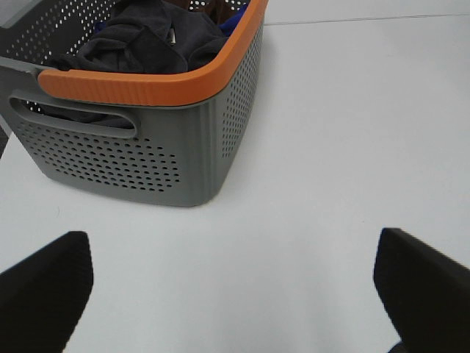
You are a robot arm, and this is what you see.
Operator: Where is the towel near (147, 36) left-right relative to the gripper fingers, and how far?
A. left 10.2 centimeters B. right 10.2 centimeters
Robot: A. left 10.2 centimeters
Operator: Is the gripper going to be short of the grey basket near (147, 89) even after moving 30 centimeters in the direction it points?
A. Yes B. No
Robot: B. No
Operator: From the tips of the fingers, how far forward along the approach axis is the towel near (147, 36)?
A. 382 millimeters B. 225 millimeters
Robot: A. 382 millimeters
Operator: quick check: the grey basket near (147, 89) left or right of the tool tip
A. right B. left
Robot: B. left
